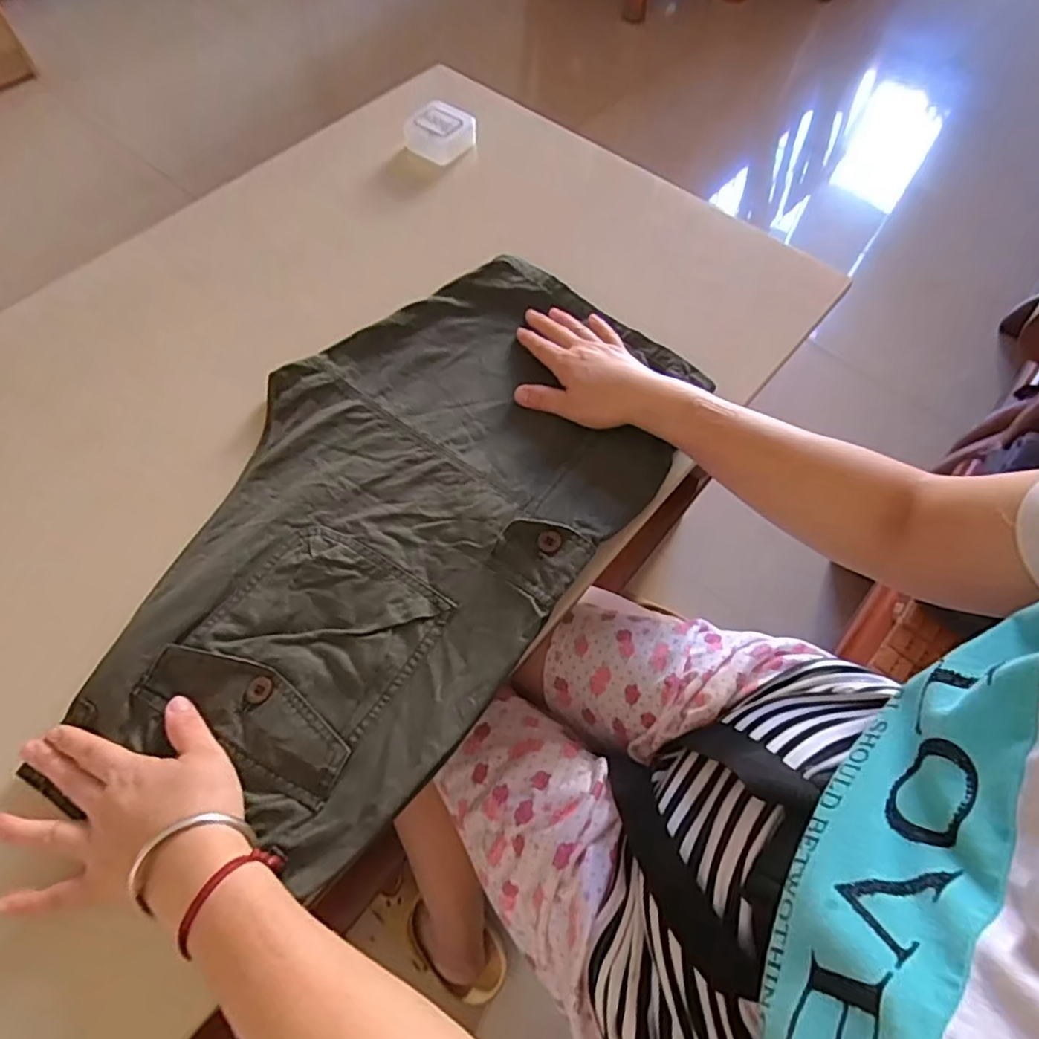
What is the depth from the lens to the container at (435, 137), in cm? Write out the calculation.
Edges: (403, 133), (476, 133)
Actual size parallel to the image plane ≈ 8.5 cm
Size in the image = 476 - 403 = 73 px
Focal length ≈ 590 px
Depth = focal length * actual size / size in the image = 590 * 8.5 / 73 = 68.7 cm
